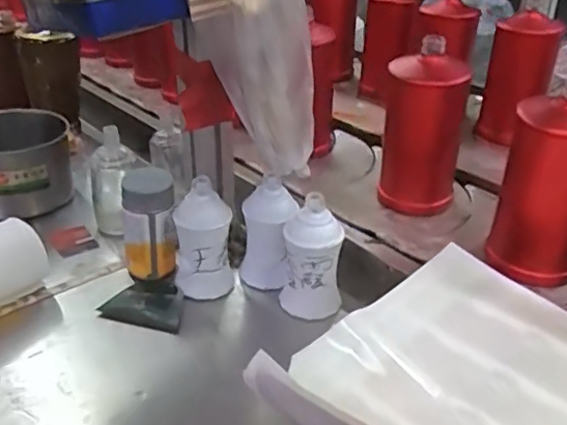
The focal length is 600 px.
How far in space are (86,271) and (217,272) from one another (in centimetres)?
14.5

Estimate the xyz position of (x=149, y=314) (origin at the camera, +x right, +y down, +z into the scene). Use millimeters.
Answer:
(-129, 99, 581)

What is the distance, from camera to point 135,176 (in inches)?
23.66

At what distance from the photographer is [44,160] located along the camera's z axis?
2.299ft

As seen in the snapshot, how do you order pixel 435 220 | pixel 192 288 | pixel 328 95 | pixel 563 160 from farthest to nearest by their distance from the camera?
pixel 328 95 → pixel 435 220 → pixel 192 288 → pixel 563 160

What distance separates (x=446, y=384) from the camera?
44.3 cm

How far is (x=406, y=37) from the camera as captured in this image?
0.946 meters

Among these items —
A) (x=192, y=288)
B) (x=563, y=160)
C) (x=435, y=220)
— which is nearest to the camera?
(x=563, y=160)

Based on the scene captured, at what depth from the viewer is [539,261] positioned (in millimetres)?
592

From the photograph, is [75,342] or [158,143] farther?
[158,143]

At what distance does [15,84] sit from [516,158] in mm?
719

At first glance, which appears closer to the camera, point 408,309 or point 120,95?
point 408,309

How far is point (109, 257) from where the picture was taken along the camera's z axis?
0.656 m

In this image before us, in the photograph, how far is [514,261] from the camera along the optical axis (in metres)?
0.606

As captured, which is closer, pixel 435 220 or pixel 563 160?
pixel 563 160

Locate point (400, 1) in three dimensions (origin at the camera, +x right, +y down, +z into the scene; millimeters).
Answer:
(184, -332, 955)

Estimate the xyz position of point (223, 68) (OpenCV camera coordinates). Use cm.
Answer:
(-5.7, -13.7, 57.5)

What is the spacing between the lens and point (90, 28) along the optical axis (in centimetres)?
46.9

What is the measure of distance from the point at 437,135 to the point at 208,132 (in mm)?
252

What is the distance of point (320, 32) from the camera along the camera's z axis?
2.511 ft

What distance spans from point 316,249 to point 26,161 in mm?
368

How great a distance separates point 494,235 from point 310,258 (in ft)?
0.667

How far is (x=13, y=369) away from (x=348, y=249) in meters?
0.326
